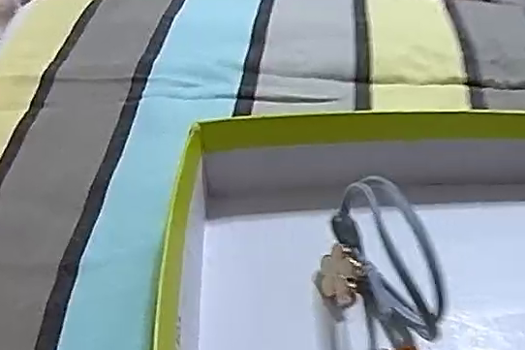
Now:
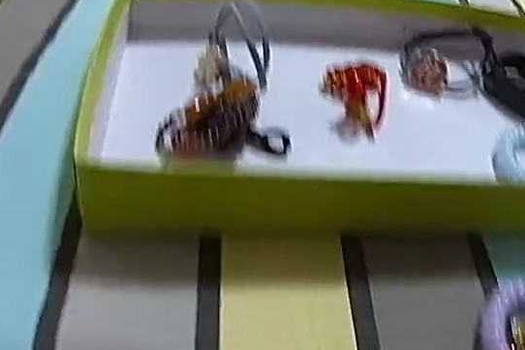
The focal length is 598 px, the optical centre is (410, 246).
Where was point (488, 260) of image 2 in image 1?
out of view
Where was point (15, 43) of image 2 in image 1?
[45, 222]
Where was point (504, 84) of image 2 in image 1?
out of view
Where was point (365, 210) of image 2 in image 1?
out of view
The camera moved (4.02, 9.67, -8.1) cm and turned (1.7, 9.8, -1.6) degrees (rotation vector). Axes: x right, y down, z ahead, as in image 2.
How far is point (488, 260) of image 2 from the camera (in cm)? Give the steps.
In image 1: out of view, so can't triangulate
Depth ≈ 23.3 cm
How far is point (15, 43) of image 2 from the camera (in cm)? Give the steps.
In image 1: (45, 222)
Lens distortion: too large to triangulate
Depth ≈ 24.5 cm
